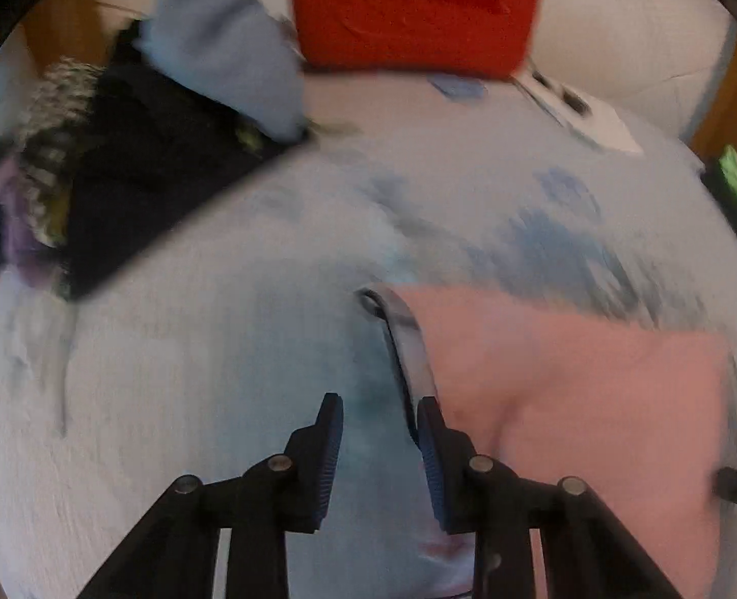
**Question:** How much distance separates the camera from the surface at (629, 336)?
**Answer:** The camera is 0.147m from the surface at (629, 336).

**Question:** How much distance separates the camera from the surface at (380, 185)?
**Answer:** The camera is 0.215m from the surface at (380, 185).

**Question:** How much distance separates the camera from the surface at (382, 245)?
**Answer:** The camera is 0.188m from the surface at (382, 245).

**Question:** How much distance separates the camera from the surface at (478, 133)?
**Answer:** The camera is 0.264m from the surface at (478, 133).

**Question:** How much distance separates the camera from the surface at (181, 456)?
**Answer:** The camera is 0.124m from the surface at (181, 456).

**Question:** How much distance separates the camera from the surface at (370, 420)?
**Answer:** The camera is 0.138m from the surface at (370, 420).

